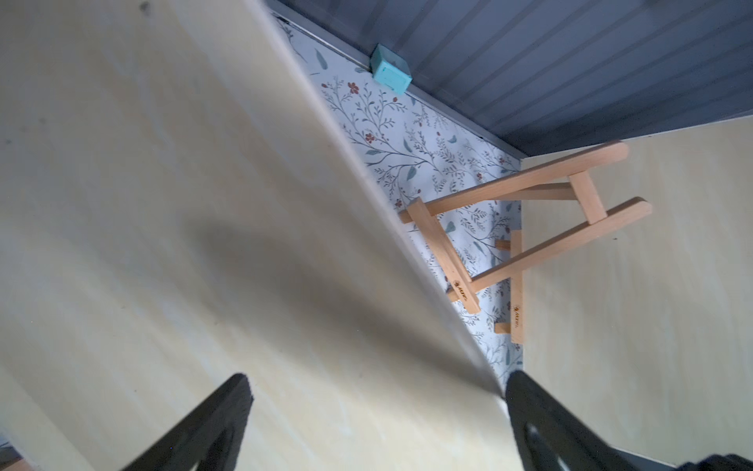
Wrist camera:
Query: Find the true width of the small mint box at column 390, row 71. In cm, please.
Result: 7.3 centimetres
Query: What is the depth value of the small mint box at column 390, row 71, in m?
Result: 0.419 metres
